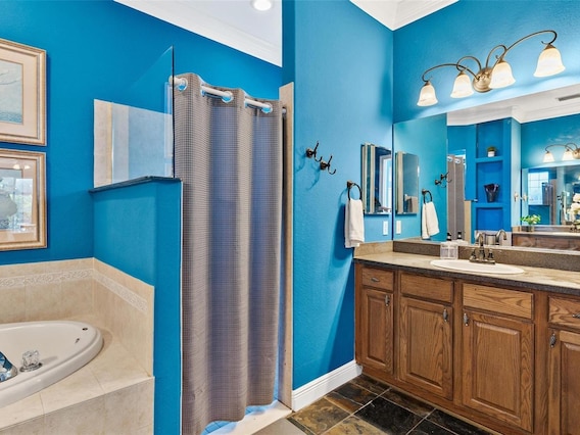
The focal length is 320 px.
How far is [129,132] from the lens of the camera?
2028 millimetres

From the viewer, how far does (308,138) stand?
6.99 feet

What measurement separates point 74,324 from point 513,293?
8.02ft

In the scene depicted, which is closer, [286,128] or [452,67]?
[286,128]

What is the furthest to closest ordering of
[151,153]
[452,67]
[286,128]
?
[452,67] → [286,128] → [151,153]

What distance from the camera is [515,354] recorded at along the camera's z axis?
1717 millimetres

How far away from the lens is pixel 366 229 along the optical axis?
2567 millimetres

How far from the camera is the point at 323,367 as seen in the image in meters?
2.25

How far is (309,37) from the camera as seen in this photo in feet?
6.96

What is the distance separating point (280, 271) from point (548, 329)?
142 cm

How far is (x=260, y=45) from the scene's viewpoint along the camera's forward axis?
3.05 m

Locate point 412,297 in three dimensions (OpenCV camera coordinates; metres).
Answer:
(0.80, 0.53, 2.13)

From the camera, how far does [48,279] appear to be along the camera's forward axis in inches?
76.5

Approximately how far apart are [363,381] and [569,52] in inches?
99.7

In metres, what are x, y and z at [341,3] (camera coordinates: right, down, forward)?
(0.37, -1.56, 2.33)

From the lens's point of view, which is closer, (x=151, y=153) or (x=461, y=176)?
(x=151, y=153)

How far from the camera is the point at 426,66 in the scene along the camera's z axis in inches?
103

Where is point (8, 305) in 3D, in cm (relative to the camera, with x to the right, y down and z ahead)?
(-167, 52, 181)

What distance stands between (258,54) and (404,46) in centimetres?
133

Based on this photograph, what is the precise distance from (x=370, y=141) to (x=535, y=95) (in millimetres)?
1078

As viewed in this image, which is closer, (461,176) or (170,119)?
(170,119)

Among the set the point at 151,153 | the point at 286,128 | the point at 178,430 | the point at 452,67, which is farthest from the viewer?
the point at 452,67

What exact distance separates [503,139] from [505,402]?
168 cm
